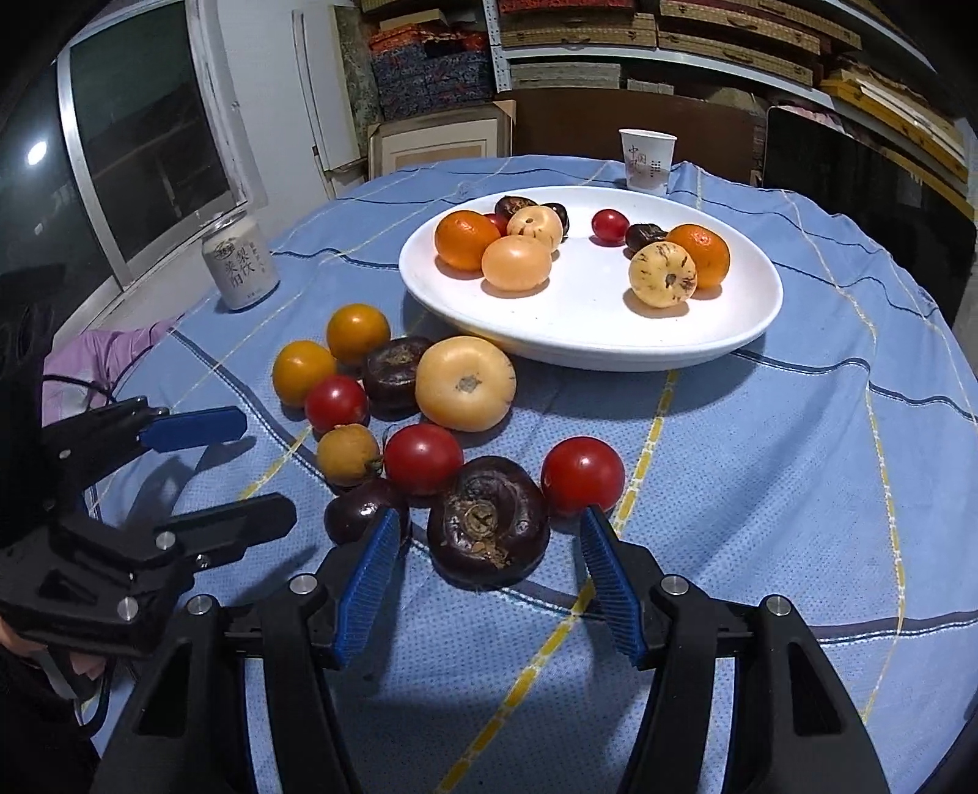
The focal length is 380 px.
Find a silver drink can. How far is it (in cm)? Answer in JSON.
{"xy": [242, 269], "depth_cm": 27.8}
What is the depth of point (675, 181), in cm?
41.7
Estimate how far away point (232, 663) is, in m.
0.06
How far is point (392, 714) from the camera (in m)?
0.09
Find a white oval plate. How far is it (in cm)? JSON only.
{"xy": [585, 320], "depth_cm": 20.3}
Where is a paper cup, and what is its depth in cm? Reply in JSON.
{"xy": [647, 150], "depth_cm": 33.5}
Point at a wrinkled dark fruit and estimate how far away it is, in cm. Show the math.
Location: (490, 524)
Opposite edges: (443, 494), (538, 563)
Apparent size = sqrt((538 - 443)**2 + (563 - 494)**2) = 117 px
Physical size ~ 4.0 cm
Depth = focal length * physical size / apparent size = 380 * 4.0 / 117 = 13.0 cm
